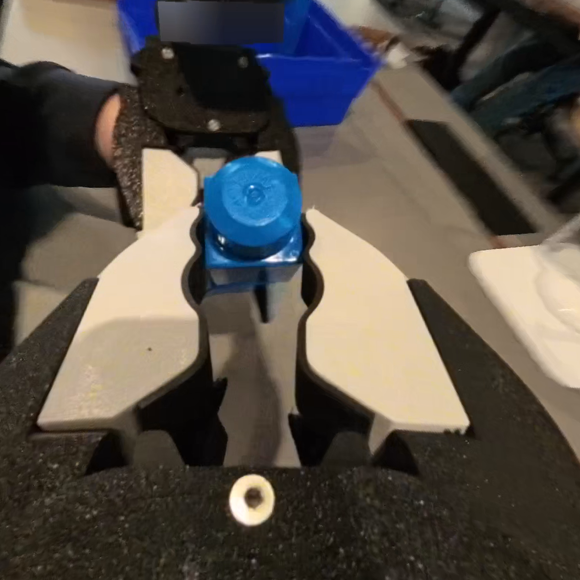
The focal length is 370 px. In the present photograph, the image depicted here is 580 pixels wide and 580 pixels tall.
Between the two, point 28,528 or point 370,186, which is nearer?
point 28,528

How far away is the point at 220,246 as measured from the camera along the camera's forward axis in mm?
106

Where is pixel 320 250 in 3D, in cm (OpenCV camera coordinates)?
(0.8, -1.2, 10.4)

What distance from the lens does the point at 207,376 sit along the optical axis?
0.075 meters

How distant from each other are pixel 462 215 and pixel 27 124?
1.655ft

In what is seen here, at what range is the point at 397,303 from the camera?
0.293ft

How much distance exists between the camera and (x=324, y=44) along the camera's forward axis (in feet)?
1.731

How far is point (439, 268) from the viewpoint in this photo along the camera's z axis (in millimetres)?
444

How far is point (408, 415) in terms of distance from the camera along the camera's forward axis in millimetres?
68

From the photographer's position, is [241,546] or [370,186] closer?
[241,546]

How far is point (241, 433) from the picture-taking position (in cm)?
27.3

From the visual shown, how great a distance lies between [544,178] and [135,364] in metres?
2.730

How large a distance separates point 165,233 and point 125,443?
0.197 feet

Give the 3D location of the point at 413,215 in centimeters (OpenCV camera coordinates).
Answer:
(15.4, -10.1, 48.2)

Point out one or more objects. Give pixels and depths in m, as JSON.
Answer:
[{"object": "white tray", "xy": [558, 318], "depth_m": 0.462}, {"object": "bin", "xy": [327, 78], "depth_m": 0.445}]

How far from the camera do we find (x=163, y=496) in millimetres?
51

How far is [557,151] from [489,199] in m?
2.303
